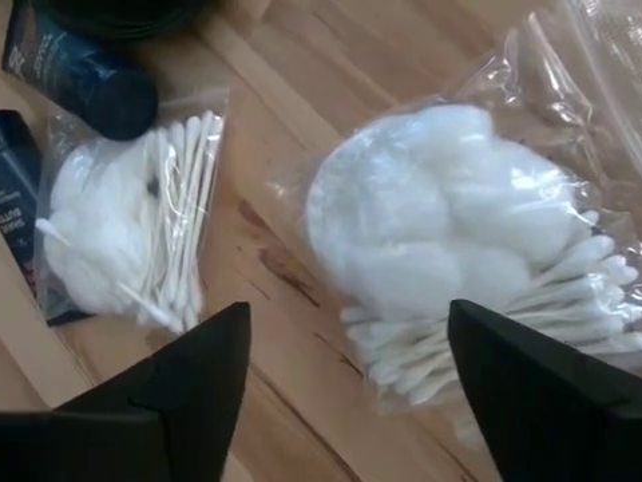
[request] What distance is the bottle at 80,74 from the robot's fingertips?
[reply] 0.137 meters.
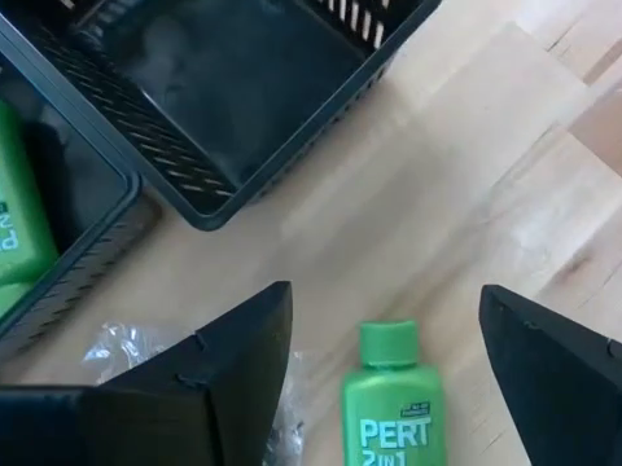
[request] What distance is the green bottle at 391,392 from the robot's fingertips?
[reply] 0.054 meters.
